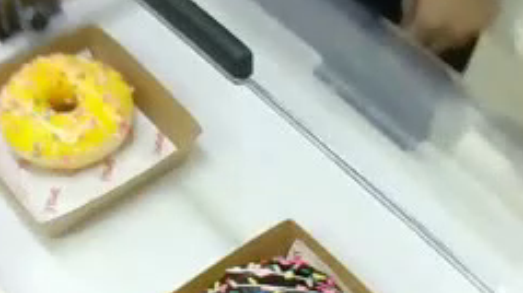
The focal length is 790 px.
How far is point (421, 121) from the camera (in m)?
0.352
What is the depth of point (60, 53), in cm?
57.8
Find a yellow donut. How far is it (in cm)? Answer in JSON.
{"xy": [64, 108], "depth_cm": 54.7}
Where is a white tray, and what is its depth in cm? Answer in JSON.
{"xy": [75, 289], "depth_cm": 48.2}
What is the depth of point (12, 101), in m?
0.522
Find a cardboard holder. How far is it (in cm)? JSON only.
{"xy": [152, 97], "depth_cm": 54.9}
